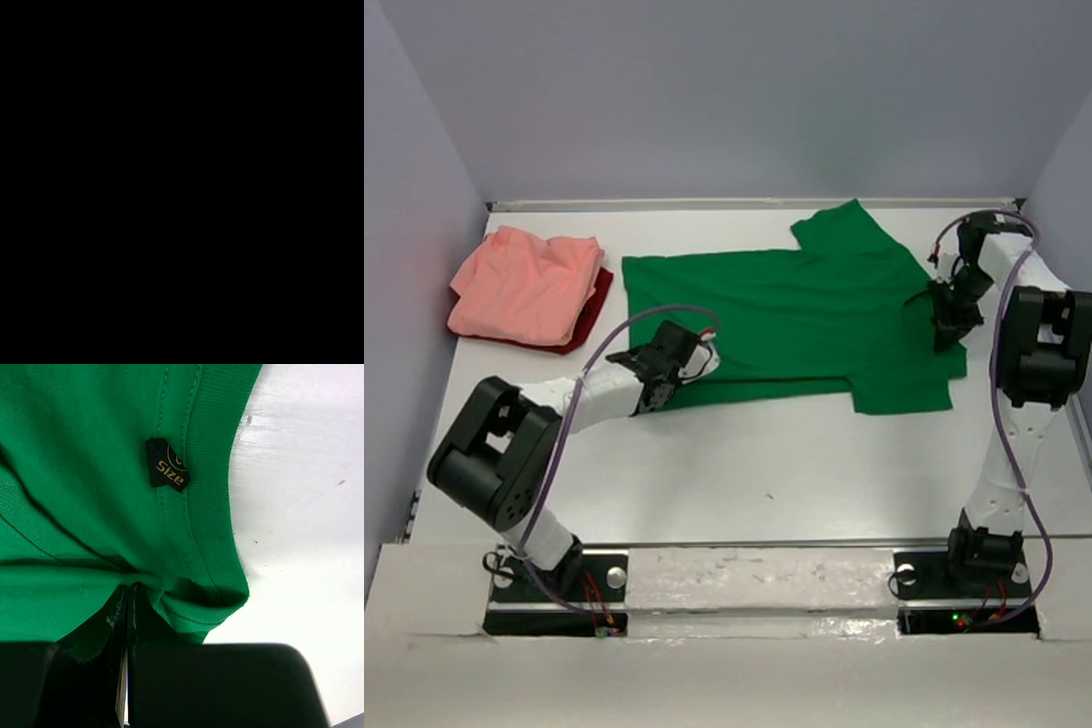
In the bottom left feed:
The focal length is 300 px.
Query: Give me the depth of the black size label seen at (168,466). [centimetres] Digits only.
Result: 10.7
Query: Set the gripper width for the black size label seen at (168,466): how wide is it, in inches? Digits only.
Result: 0.5
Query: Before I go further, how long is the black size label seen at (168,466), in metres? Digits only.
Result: 0.018
